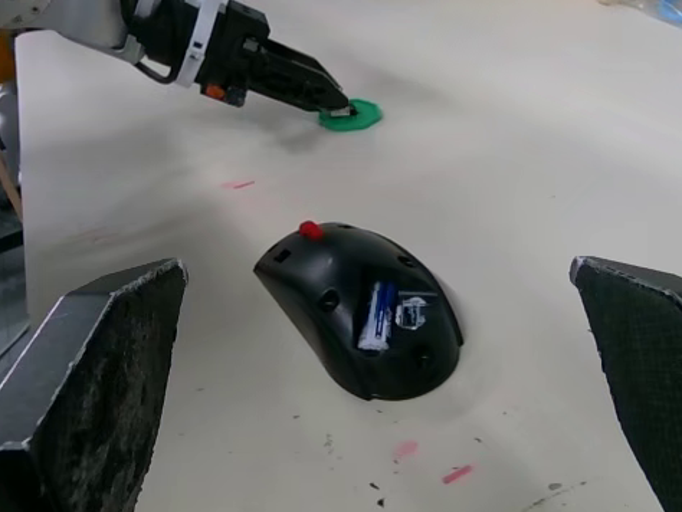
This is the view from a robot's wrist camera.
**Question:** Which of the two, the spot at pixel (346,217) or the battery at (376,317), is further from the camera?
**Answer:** spot at pixel (346,217)

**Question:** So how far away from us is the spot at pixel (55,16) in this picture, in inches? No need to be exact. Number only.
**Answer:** 13

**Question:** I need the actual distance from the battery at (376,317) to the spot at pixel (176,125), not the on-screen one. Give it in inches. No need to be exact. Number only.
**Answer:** 11

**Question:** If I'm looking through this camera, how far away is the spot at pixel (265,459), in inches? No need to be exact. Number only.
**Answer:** 8

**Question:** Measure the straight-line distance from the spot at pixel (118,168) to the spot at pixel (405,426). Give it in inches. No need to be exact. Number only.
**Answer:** 11

